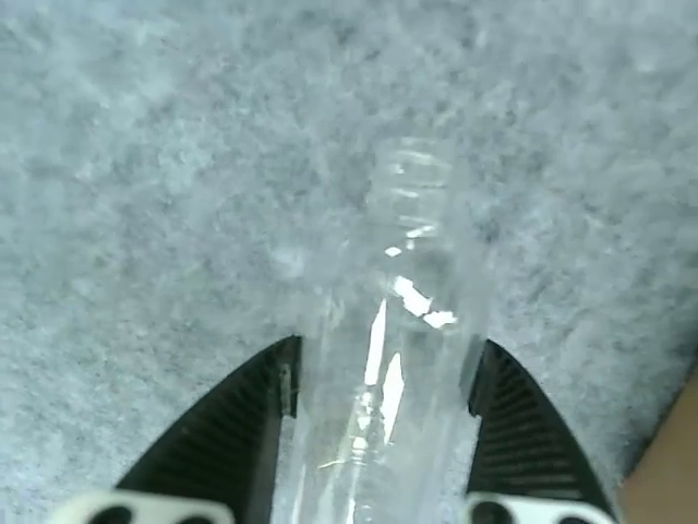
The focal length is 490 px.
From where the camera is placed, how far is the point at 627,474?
0.525 feet

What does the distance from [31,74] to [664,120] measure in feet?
0.464

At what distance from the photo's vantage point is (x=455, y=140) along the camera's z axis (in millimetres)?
112

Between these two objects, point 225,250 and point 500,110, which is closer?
point 500,110

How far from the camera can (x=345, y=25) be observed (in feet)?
0.336

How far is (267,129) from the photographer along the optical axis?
0.373 feet

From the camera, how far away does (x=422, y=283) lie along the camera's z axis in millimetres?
122

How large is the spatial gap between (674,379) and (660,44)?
0.092m

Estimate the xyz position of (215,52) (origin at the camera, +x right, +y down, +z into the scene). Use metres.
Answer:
(-0.032, -0.045, 0.106)

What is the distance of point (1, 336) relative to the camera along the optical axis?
15.1cm

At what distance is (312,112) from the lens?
0.111 metres

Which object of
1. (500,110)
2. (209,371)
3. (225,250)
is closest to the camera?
(500,110)

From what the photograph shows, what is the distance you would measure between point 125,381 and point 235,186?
80mm

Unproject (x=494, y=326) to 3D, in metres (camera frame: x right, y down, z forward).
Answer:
(0.037, 0.018, 0.135)

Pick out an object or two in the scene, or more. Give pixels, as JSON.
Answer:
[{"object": "clear bottle", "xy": [409, 251]}]

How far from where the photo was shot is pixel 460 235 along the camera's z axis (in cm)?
11.9

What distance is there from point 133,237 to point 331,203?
0.053 m

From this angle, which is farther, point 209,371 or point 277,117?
point 209,371
